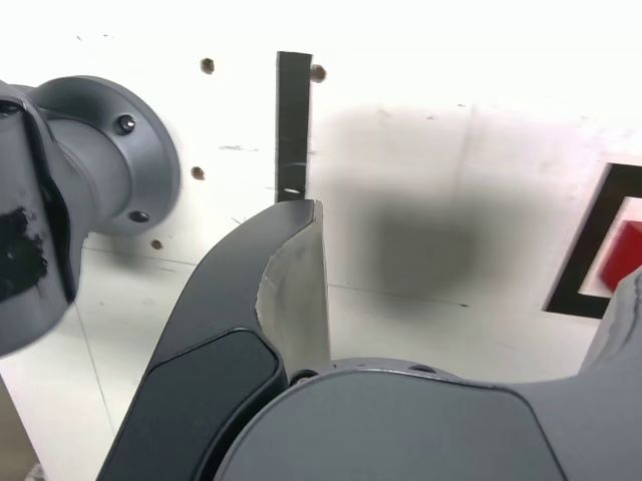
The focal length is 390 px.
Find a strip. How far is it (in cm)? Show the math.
Position in the image: (293, 120)
Edge pixels: (276, 126), (309, 127)
Size in the image = sqrt((309 - 276)**2 + (127 - 126)**2) = 33 px
True size ~ 2.0 cm
Distance from the camera = focal length * true size / size in the image = 390 * 2.0 / 33 = 23.6 cm
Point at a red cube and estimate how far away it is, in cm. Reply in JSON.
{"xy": [623, 257], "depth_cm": 24.2}
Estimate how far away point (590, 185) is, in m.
0.23
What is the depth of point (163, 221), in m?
0.28
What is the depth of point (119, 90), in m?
0.23
